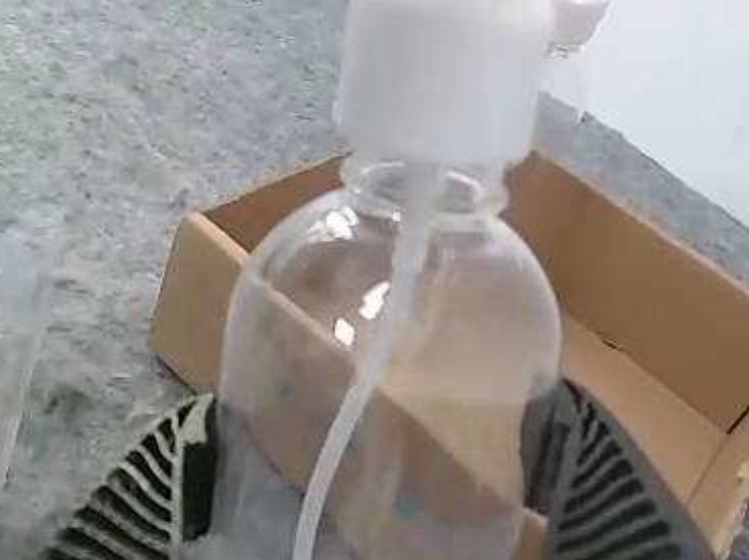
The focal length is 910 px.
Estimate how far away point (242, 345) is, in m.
0.121
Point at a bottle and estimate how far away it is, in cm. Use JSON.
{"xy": [388, 356], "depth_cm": 11.1}
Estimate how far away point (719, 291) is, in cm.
32.7
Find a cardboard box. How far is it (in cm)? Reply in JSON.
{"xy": [697, 364], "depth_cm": 34.1}
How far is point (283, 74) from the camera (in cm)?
43.7
